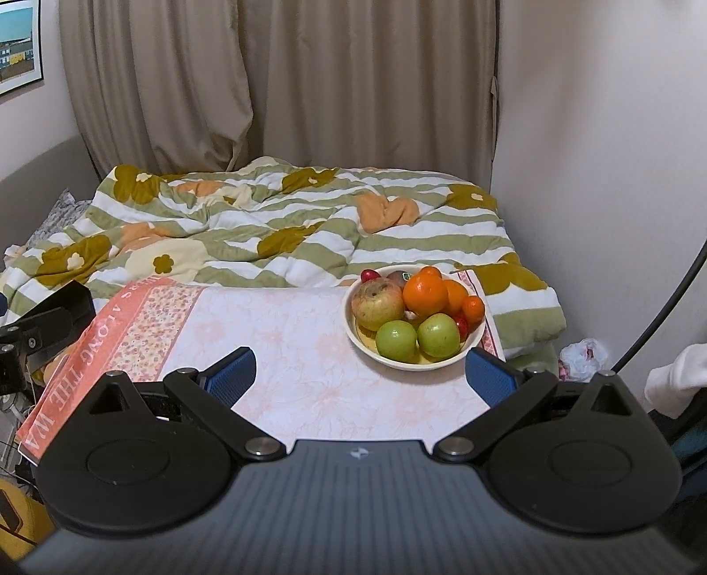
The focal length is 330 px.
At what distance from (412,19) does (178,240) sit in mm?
1250

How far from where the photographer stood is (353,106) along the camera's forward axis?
1.36 meters

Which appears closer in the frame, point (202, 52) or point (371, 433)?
point (371, 433)

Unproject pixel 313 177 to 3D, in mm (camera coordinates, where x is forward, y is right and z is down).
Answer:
(1343, -186, -400)

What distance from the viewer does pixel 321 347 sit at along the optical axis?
43.7 centimetres

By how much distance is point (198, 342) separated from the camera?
1.436 ft

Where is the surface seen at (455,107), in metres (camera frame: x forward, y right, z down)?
(1.341, 0.450, -0.760)

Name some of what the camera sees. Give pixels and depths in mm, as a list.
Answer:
- large orange (426, 293): 406 mm
- blotchy yellow-red apple (379, 302): 414 mm
- pale pink floral cloth (283, 336): 453 mm
- rumpled green-striped flowered duvet (274, 222): 1054 mm
- worktop (309, 354): 426 mm

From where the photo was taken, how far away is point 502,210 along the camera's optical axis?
1.32 m

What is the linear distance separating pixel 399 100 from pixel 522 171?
0.63 m

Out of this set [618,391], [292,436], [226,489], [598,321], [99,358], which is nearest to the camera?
[226,489]

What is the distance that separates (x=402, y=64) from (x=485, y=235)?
2.807 feet

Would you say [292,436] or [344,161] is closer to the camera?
[292,436]

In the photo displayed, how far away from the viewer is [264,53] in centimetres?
117.4

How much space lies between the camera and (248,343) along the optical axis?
44.0 cm

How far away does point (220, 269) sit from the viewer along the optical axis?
86.6cm

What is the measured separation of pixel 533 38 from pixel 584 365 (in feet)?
3.49

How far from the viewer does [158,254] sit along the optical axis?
865mm
